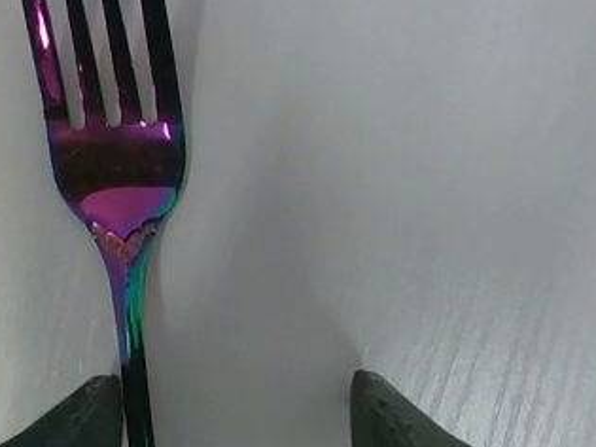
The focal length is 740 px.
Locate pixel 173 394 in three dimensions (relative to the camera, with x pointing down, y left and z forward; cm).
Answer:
(3.4, 2.5, 14.4)

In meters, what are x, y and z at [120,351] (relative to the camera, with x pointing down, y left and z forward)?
(0.025, 0.035, 0.142)

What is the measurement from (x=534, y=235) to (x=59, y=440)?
9.6 centimetres

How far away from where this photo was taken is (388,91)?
0.144 meters

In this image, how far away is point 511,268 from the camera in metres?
0.147

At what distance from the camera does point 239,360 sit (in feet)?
0.473

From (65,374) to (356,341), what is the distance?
0.191 feet

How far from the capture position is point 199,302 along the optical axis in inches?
5.64

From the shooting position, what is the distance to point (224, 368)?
0.144 m

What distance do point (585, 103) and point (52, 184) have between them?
0.335 feet

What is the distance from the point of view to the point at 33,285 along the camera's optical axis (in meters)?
0.141

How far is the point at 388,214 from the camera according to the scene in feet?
0.476

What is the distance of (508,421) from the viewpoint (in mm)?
149

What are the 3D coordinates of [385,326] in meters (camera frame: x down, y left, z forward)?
(0.020, -0.017, 0.146)

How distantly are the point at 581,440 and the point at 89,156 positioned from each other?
112 mm

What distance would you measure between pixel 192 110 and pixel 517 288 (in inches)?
2.82

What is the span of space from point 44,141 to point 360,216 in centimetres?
6.2

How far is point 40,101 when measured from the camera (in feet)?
0.456
